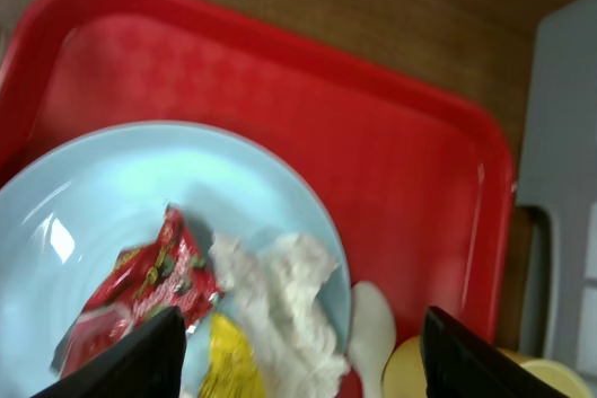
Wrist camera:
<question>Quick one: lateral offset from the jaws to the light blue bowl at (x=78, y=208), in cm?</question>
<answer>left 11.5 centimetres</answer>
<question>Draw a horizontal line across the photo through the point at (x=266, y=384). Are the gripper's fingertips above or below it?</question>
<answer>above</answer>
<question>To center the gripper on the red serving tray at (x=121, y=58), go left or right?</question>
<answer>left</answer>
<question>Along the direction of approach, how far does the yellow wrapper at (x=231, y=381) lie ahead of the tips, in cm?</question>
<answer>5.5 centimetres</answer>
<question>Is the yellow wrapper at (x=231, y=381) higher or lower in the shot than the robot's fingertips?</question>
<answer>lower</answer>
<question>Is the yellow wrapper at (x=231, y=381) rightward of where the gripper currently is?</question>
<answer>no</answer>
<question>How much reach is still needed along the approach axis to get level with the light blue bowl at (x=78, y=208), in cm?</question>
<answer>9.2 centimetres</answer>
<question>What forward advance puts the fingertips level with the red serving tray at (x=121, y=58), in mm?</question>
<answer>144 millimetres</answer>
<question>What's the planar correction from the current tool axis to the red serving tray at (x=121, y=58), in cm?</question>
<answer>left 10.2 centimetres; up 5.3 centimetres</answer>
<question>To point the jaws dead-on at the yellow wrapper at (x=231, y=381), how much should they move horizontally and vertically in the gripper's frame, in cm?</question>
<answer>left 3.7 centimetres; down 9.6 centimetres</answer>
